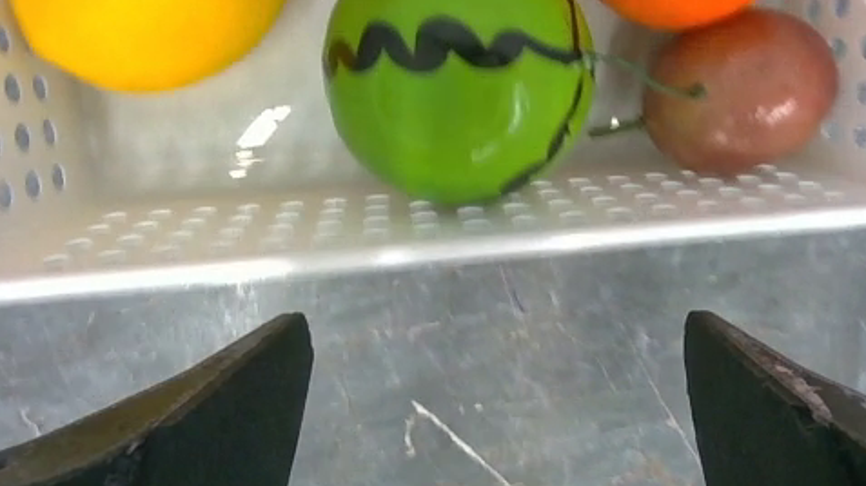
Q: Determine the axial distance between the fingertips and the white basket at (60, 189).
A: Around 85 mm forward.
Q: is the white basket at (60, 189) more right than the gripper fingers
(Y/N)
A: N.
